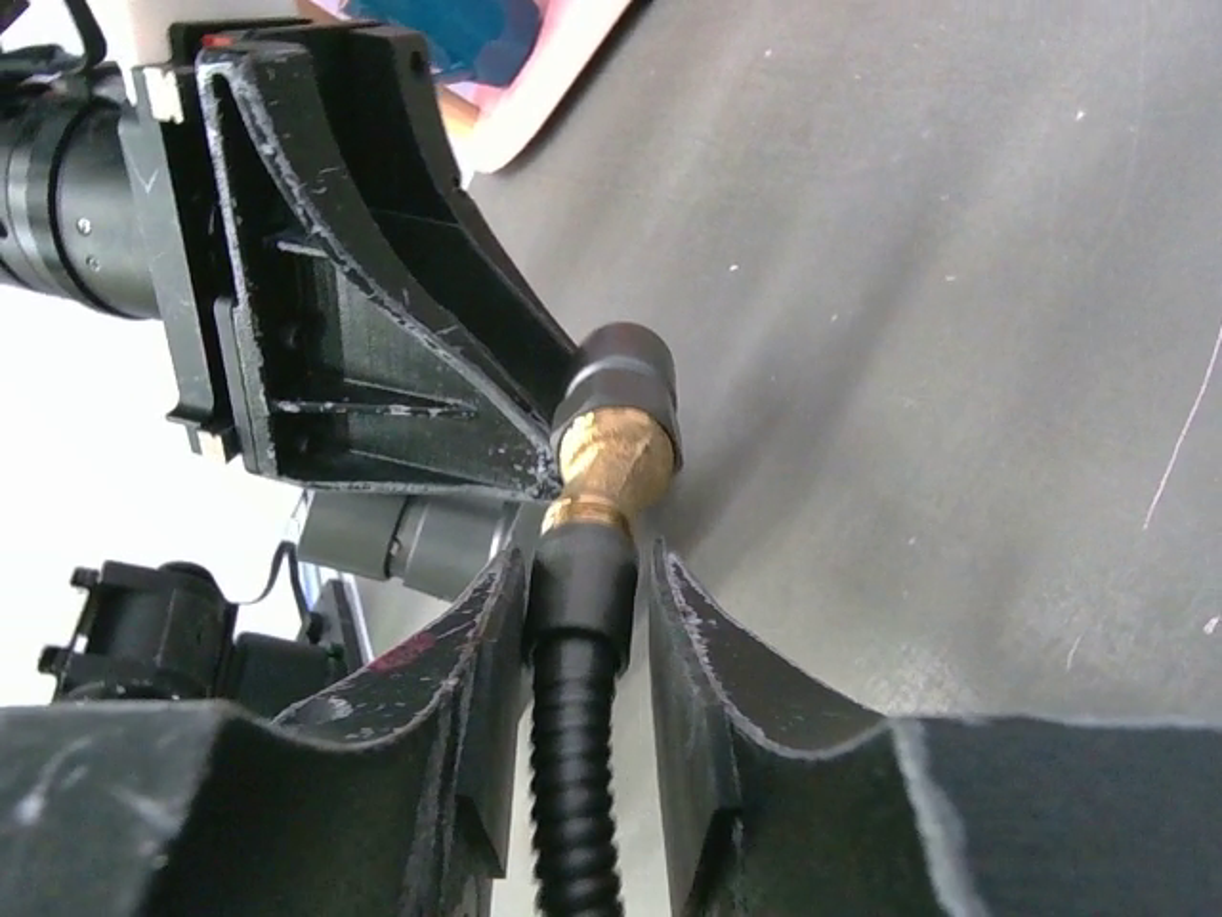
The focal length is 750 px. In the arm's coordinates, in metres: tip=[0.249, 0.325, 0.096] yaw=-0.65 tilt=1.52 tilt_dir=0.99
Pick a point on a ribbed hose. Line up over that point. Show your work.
Ribbed hose: pixel (575, 667)
Where the gripper would land: (592, 566)
Error right in the image ≈ 0.006 m (measured parallel to the ground, though from here the point appears left of the landing spot)
Error up in the image ≈ -0.024 m
Image right, in the arm's axes = (cos(yaw), sin(yaw)) = (cos(-0.65), sin(-0.65)) = (0.796, -0.605)
Image up, in the arm's axes = (-sin(yaw), cos(yaw)) = (0.605, 0.796)
Move = error right × image right + error up × image up = 0.006 × (0.796, -0.605) + (-0.024) × (0.605, 0.796) = (-0.010, -0.023) m
Goal = tip + move = (0.249, 0.325) + (-0.010, -0.023) = (0.239, 0.302) m
Distance to move = √((-0.010)² + (-0.023)²) = 0.025 m
Already lined up (within 0.02 m)? 0.025 ≥ 0.02, so no
